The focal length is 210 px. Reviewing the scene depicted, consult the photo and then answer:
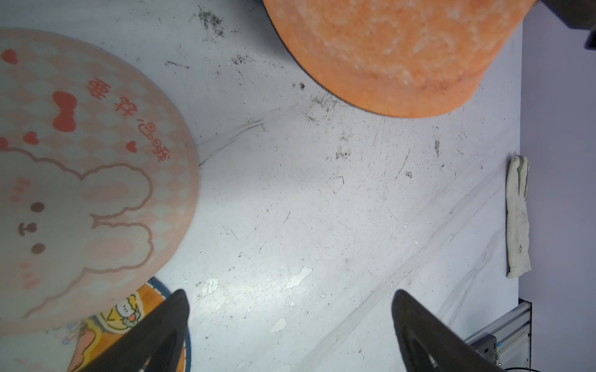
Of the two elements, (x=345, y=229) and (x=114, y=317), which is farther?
(x=345, y=229)

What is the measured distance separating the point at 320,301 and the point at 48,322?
21.9 cm

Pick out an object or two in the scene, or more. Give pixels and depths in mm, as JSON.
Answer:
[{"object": "pink bunny coaster", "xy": [80, 193], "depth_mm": 145}]

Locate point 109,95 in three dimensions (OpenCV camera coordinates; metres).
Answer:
(-0.135, -0.060, 0.152)

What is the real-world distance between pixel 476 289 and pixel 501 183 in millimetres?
219

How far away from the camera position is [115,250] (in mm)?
153

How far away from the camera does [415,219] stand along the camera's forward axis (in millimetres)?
315

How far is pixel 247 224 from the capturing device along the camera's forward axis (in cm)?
19.8

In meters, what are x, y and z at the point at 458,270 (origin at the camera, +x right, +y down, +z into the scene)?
(0.291, 0.144, 0.370)

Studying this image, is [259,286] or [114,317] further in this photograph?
[259,286]

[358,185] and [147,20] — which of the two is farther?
[358,185]

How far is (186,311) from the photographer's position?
92 millimetres

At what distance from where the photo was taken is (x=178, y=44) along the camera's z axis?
173 mm

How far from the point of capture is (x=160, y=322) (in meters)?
0.073

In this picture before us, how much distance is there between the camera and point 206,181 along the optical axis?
18.3cm

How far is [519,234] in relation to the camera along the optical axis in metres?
0.480

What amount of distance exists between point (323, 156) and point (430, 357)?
18.6cm

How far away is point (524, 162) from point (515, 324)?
35.2 centimetres
